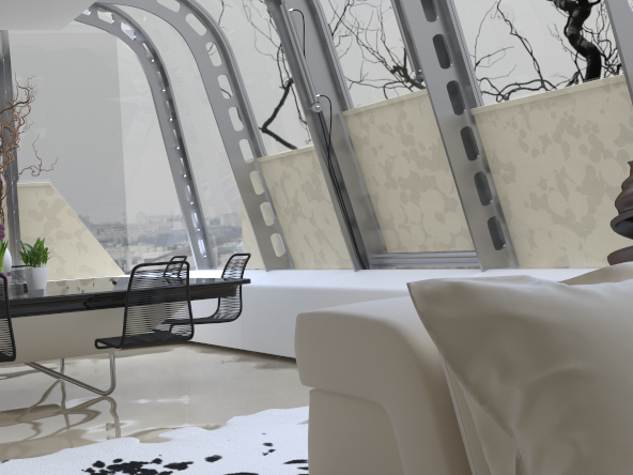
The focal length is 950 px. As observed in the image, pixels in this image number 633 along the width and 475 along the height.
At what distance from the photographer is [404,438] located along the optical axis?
172cm

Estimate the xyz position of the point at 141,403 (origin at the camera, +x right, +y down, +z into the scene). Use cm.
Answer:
(-112, 107, 626)

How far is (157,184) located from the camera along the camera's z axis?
1006cm

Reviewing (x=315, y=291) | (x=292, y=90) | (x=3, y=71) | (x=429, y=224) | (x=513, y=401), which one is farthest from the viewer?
(x=3, y=71)

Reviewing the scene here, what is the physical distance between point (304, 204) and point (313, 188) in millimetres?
278

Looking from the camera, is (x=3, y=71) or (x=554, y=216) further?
(x=3, y=71)

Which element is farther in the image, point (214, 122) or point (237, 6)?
point (214, 122)

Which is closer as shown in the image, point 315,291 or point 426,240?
point 426,240

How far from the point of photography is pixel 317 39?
7008 mm

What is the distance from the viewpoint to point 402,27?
574 cm

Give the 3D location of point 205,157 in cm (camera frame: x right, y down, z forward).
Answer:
(-110, -80, 961)

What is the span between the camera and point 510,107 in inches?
216

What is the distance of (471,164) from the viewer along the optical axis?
5.83 meters

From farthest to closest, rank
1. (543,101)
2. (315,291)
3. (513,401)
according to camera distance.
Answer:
(315,291), (543,101), (513,401)

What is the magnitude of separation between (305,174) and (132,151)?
2.73 m

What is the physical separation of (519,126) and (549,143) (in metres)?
0.24

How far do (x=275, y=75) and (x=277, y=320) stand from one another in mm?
2017

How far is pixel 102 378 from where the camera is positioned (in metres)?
7.66

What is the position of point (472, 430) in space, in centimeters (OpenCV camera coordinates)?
(26, 32, 156)

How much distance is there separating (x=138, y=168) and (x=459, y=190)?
5.01 m

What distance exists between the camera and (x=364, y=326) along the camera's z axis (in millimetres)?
1832

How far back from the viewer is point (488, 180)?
19.3ft

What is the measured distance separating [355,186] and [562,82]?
90.2 inches
